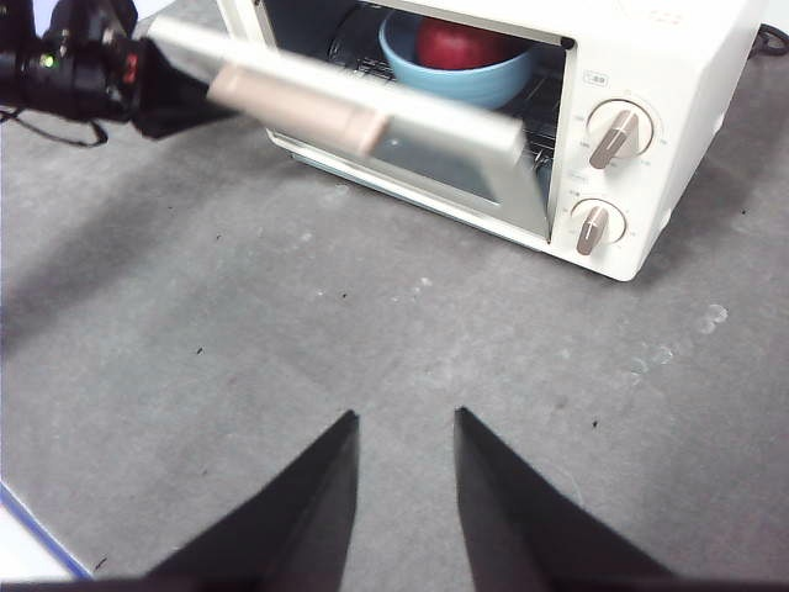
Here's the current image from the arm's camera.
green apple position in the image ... no green apple in view
left or right from the jaws to the red apple located at (462, 45) ... right
can see the blue bowl ... yes
